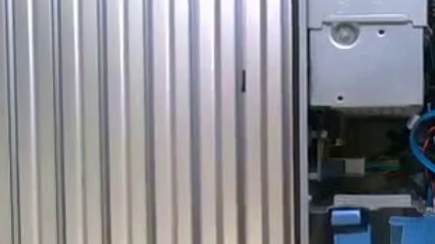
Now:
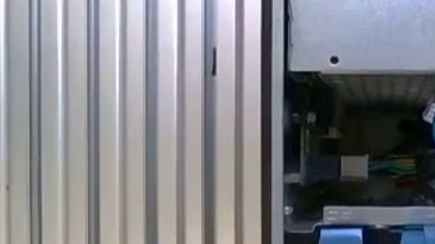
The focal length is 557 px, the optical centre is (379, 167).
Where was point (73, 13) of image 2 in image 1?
[132, 44]
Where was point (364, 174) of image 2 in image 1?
[361, 171]
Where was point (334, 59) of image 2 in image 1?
[340, 97]
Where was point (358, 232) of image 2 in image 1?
[357, 212]
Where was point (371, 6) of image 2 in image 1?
[364, 62]
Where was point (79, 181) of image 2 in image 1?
[139, 177]
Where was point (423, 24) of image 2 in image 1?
[399, 74]
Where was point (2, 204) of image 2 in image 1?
[79, 194]
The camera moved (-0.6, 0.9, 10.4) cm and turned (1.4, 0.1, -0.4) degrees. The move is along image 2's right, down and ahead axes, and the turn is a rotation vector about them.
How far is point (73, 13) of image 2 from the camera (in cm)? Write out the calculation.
In image 1: (132, 44)
Lens distortion: small
With the camera's turn undone = (132, 44) rotated by (-1.4, -0.1, 0.4) degrees = (133, 56)
Shift in x = 133 - 73 = 60 px
Pixels from centre = 133 - 379 = -246 px
Depth = (focal length * move right - pixels from centre * move ahead) / shift = (557 * (-0.6) - (-246) * 10.4) / 60 = (-334.2 - (-2558.4)) / 60 = 2224.2 / 60 = 37.1 cm
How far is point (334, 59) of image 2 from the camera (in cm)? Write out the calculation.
In image 1: (340, 97)
Lens distortion: small
With the camera's turn undone = (340, 97) rotated by (-1.4, -0.1, 0.4) degrees = (340, 111)
Shift in y = 111 - 59 = 52 px
Pixels from centre = 111 - 167 = -56 px
Depth = (focal length * move down - pixels from centre * move ahead) / shift = (557 * 0.9 - (-56) * 10.4) / 52 = (501.3 - (-582.4)) / 52 = 1083.7 / 52 = 20.8 cm
